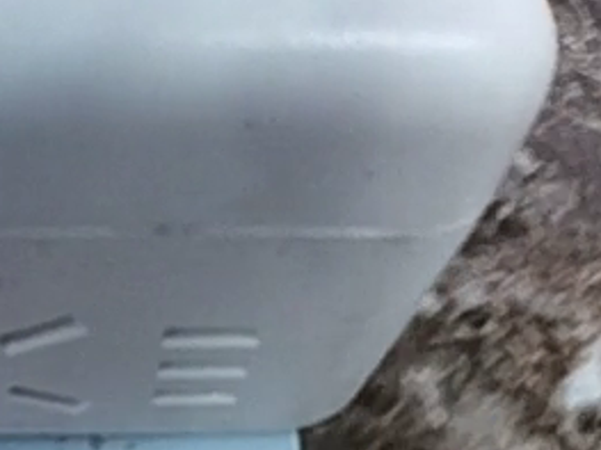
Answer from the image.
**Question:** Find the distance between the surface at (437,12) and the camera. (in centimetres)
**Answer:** 4.6 centimeters from the camera.

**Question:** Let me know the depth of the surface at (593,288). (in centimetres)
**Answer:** Roughly 13.0 centimeters.

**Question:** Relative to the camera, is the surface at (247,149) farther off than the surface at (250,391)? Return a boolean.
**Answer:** false

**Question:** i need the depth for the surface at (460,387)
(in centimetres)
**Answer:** I'd estimate 12.1 centimeters.

